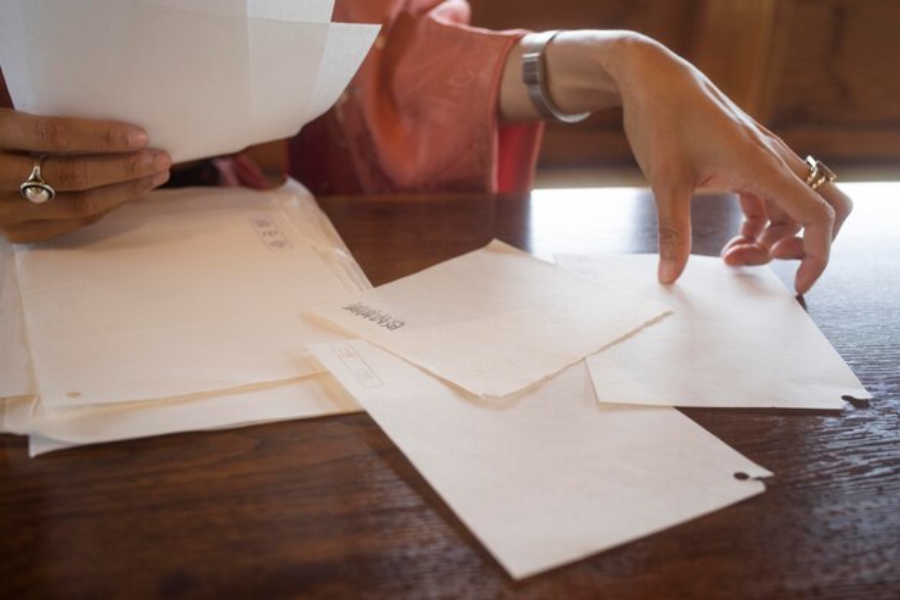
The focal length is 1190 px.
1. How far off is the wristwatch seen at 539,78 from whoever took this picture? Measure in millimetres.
Depth: 816 mm.
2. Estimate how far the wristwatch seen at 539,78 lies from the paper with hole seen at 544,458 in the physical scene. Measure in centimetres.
They're about 36.4 cm apart.
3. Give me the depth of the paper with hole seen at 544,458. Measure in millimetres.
Its depth is about 528 mm.
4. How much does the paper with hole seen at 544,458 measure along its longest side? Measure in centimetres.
About 20.6 cm.
